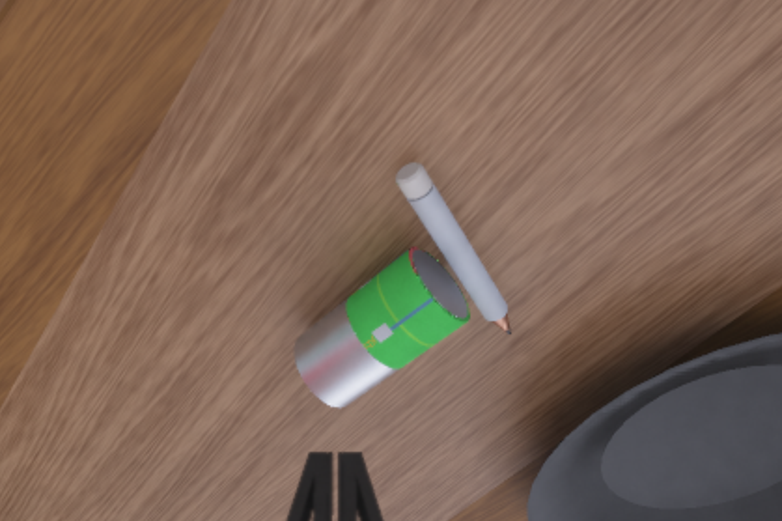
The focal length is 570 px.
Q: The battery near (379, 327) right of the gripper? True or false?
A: True.
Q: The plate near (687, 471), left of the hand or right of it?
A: Right.
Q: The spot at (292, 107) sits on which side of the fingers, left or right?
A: Left.
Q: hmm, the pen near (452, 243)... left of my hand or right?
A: Right.
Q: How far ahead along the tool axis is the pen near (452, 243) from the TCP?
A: 10.2 cm.
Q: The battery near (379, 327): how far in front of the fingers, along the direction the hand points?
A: 8.2 cm.
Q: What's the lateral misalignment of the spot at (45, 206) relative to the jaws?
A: Left 10.2 cm.
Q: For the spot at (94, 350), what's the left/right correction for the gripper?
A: Left 10.2 cm.
